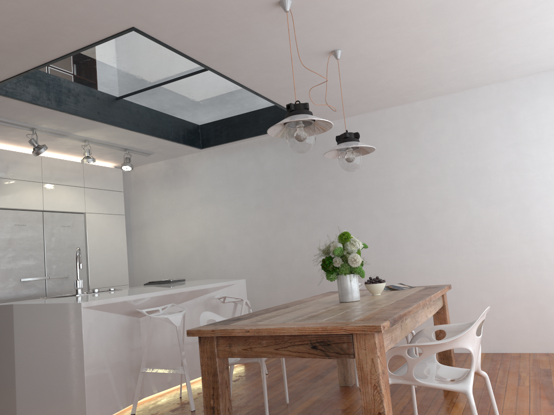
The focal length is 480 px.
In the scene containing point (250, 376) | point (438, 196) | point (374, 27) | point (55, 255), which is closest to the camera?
point (374, 27)

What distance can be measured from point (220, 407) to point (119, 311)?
64.7 inches

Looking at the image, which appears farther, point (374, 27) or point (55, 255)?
point (55, 255)

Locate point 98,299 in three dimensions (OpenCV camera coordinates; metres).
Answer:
(-1.28, 0.66, 3.43)

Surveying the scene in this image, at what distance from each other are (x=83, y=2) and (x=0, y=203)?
3048mm

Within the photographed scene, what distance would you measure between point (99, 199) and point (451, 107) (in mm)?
4223

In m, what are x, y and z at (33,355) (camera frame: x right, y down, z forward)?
(-1.67, 1.02, 3.28)

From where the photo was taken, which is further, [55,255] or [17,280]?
[55,255]

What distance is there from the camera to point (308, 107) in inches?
104

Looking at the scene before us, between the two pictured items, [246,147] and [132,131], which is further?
[246,147]

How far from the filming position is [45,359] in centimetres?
326

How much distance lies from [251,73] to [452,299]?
2838 millimetres

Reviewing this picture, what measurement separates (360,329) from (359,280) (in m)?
3.19

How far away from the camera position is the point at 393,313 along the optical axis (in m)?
2.21

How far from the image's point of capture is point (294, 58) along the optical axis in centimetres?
357

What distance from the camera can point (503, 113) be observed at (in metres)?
4.50

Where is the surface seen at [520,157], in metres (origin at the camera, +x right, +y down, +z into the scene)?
(2.24, -0.46, 4.41)

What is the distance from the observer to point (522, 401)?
3.03 m

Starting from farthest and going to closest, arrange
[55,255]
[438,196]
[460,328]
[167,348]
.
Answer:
[55,255], [438,196], [167,348], [460,328]

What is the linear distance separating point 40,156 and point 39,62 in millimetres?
2361

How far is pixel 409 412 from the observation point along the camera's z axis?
9.92ft

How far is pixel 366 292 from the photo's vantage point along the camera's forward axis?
3585mm

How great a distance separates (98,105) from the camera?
15.0 ft
